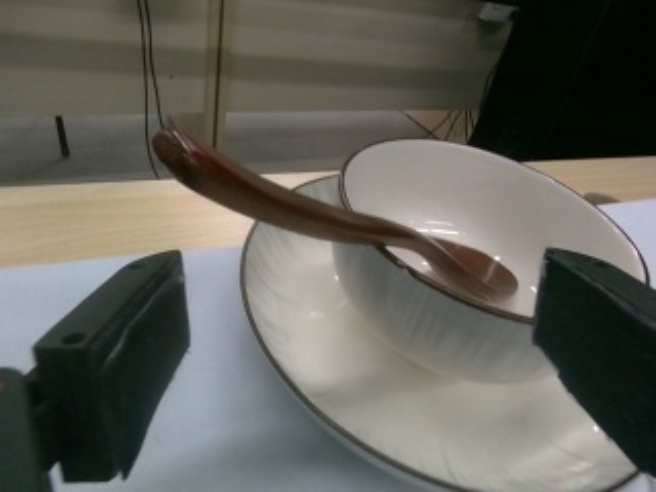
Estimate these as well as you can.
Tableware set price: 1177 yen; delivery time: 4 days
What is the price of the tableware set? The tableware set costs 1177 yen.
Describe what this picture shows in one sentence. A brown spoon rests in a white bowl with a dark rim, which sits on a matching plate on a table between two dark gripper fingers.
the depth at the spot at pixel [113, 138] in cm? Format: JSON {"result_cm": 152.0}
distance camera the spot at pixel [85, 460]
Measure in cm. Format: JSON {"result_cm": 6.5}
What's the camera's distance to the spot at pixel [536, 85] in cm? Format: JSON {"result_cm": 133.1}
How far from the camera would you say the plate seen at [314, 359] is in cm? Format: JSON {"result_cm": 17.8}
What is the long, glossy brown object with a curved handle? A brown spoon
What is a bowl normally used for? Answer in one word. Eating
